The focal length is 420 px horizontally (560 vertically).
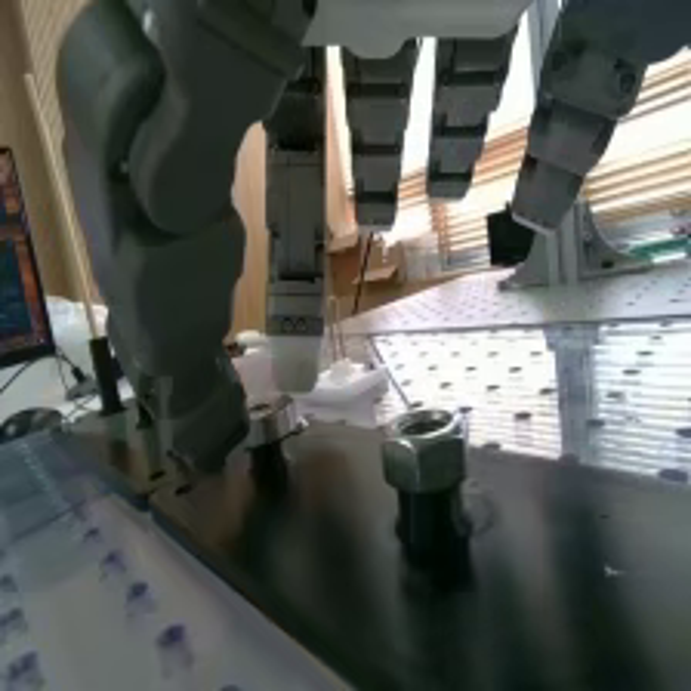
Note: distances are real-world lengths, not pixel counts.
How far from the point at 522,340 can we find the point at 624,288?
0.148m

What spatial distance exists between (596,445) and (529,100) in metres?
2.700

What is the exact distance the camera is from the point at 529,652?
64 mm

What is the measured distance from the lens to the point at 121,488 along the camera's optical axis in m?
0.169

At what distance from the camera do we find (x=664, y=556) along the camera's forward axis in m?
0.076

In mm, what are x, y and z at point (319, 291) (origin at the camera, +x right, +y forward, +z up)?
(-11, 149, 14)

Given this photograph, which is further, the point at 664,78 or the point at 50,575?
the point at 664,78

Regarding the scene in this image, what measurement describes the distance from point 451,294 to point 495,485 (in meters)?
0.465

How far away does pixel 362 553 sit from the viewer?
9.4cm

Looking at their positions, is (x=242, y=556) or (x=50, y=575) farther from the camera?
(x=50, y=575)

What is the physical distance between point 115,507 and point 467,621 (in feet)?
0.482

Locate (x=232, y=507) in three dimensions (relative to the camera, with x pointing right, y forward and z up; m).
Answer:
(-0.035, 0.127, -0.037)

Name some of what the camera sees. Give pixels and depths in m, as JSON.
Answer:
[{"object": "black plate", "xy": [347, 541], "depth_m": 0.100}]

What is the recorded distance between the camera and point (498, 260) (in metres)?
2.529

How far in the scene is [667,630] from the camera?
0.206 feet

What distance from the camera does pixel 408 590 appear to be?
8.1 centimetres

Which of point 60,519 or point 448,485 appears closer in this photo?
point 448,485

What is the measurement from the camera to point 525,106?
7.959ft
